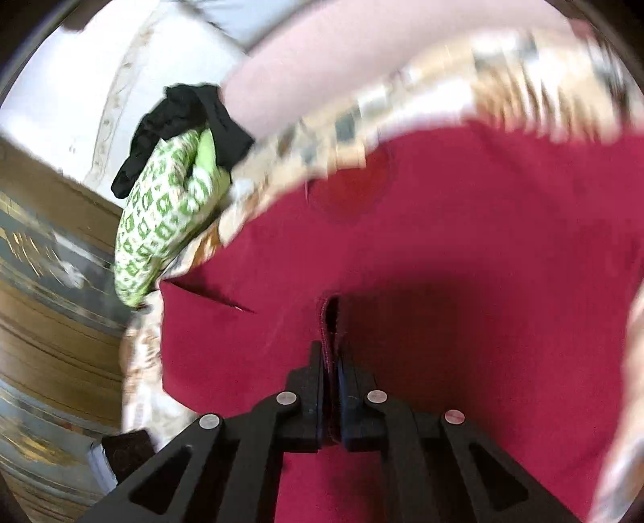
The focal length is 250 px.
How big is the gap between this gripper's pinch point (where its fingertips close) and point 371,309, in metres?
0.050

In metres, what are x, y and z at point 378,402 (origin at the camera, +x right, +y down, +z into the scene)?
(0.018, 0.039, 0.073)

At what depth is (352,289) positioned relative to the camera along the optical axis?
17.8 cm

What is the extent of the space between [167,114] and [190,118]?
6.0 centimetres

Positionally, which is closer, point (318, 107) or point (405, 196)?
point (405, 196)

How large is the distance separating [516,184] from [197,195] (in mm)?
449

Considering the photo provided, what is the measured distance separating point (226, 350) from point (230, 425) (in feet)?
0.595

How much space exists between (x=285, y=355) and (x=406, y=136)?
8.89 inches

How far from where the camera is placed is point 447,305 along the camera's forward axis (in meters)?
0.130

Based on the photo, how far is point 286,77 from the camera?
289 millimetres

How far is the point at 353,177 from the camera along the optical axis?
22.5cm

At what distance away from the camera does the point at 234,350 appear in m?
0.228

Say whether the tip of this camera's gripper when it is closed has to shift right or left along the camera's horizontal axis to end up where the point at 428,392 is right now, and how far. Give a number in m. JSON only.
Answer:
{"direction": "right", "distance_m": 0.056}

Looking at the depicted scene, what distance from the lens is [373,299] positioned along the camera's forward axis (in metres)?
0.166

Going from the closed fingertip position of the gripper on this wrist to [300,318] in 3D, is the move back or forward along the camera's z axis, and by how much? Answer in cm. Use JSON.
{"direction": "forward", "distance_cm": 6.9}

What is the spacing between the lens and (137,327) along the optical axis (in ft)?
1.992

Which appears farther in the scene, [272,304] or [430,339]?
[272,304]

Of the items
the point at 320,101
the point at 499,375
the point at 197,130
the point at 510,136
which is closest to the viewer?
the point at 499,375

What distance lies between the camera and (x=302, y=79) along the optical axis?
287 millimetres

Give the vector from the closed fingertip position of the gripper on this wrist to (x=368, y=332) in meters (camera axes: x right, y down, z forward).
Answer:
(0.028, -0.005, 0.029)

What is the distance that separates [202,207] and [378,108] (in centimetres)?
32.9

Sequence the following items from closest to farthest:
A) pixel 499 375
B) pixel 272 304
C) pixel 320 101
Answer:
pixel 499 375, pixel 272 304, pixel 320 101

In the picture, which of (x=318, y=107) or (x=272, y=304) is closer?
(x=272, y=304)

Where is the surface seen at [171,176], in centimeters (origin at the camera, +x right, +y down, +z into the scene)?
(-28.4, -20.2, 36.8)

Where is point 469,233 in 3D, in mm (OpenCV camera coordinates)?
(91, -32, 134)

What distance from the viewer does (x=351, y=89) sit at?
28.1 centimetres
